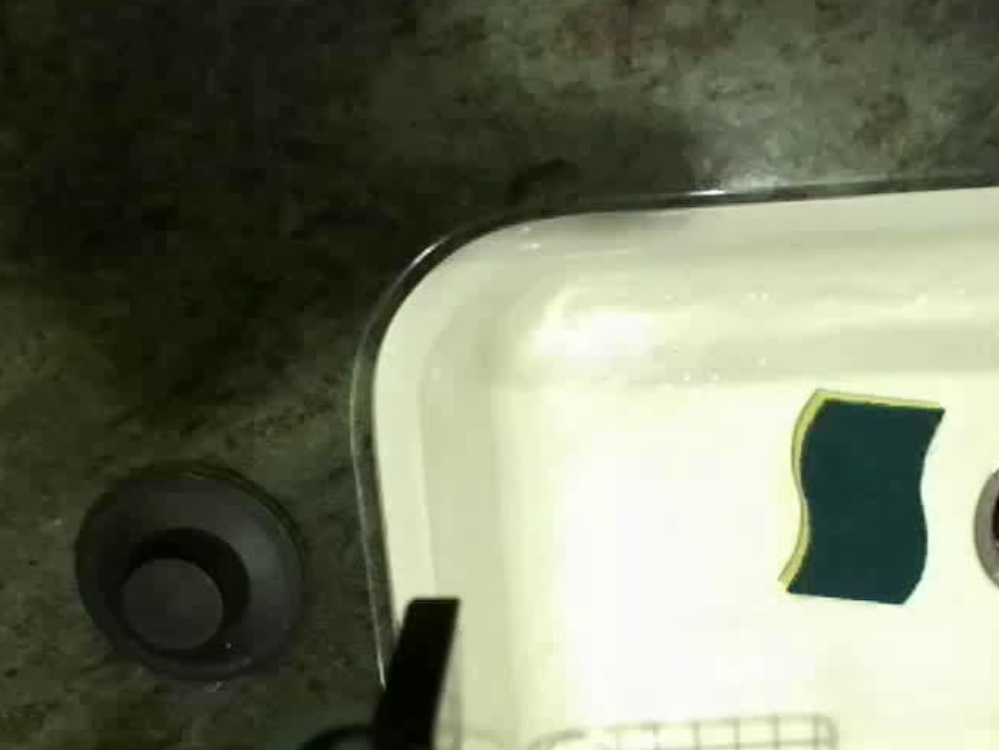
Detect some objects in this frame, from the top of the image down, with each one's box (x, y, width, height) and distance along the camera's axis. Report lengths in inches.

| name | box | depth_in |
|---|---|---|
| green sponge | [781, 390, 162, 215] | 25.1 |
| black sink stopper | [75, 466, 229, 214] | 15.6 |

